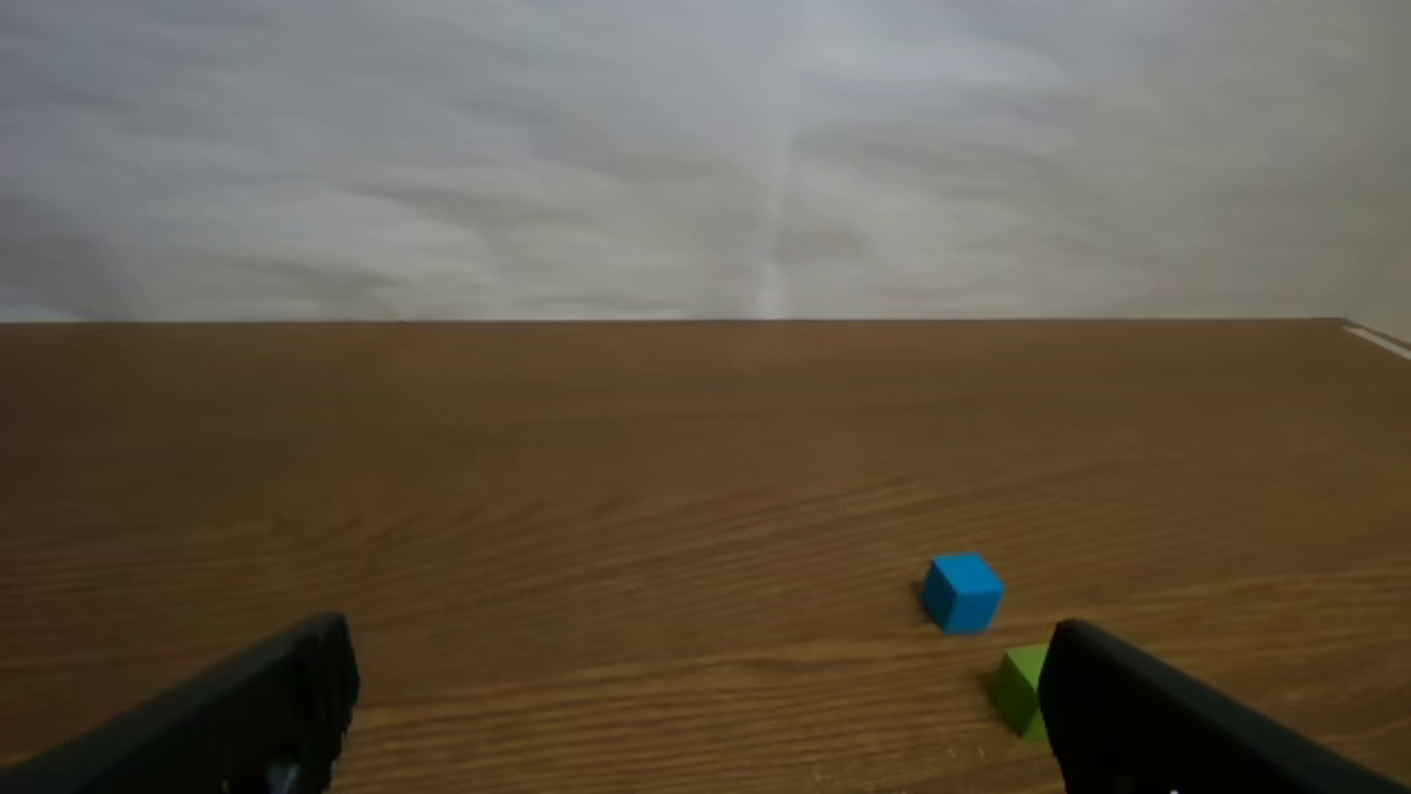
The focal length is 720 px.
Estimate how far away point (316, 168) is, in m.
0.536
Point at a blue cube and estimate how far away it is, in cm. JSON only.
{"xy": [962, 592], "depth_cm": 34.8}
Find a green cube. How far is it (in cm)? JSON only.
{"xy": [1017, 680], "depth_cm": 31.1}
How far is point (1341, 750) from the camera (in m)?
0.316
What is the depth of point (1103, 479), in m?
0.499
